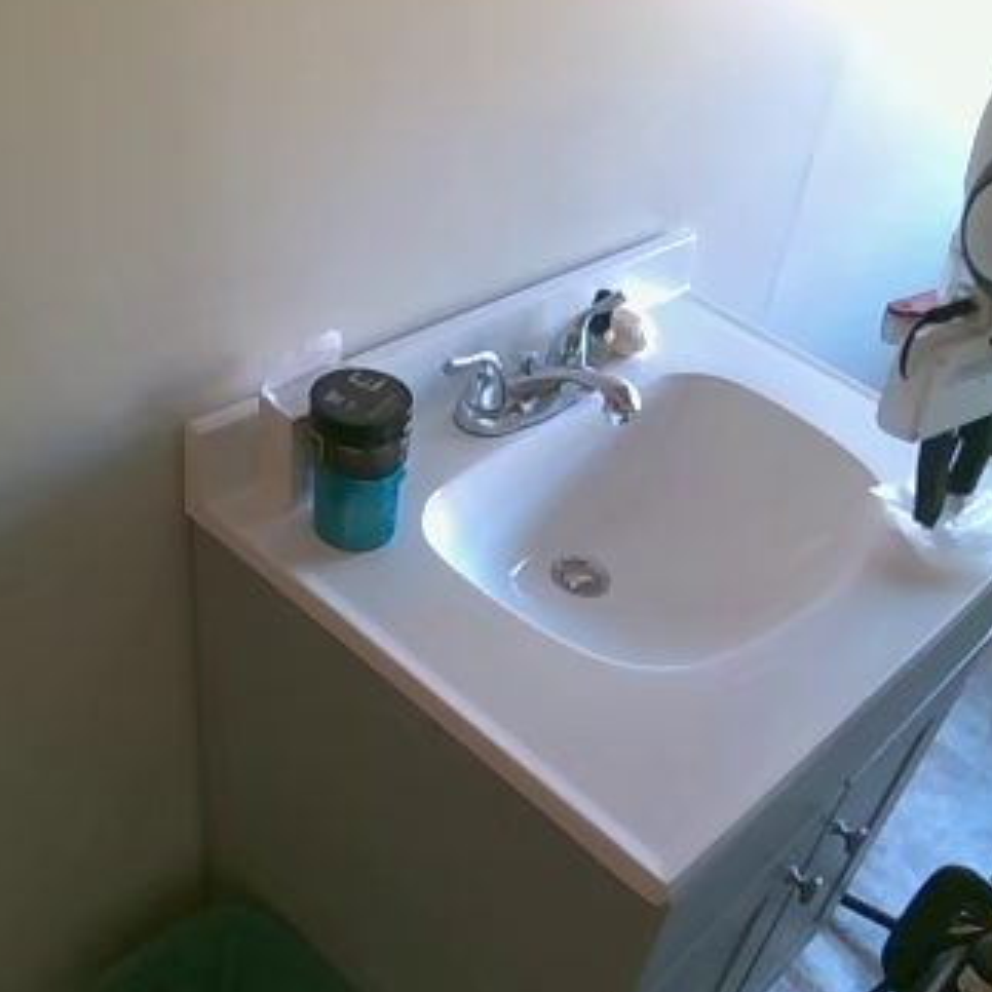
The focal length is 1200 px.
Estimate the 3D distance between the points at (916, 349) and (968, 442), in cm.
15.2
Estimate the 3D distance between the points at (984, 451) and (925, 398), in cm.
13.0
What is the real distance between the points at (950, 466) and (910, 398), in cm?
10.5
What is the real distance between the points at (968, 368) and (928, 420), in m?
0.050
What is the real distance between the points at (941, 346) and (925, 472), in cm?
13.2
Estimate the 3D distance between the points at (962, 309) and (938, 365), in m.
0.048
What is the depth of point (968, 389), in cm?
89.1
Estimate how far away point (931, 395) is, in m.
0.866
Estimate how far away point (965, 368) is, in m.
0.880
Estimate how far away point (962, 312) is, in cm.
86.2
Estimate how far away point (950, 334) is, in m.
0.863
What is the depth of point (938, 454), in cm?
93.1
